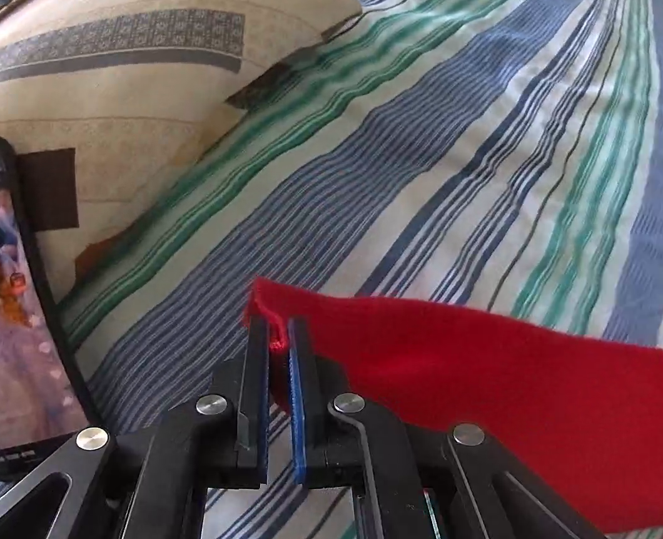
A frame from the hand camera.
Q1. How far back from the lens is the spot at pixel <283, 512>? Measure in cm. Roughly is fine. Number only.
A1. 15

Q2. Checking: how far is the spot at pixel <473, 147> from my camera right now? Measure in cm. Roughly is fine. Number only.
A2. 24

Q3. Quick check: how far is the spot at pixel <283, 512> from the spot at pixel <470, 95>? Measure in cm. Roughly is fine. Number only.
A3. 29

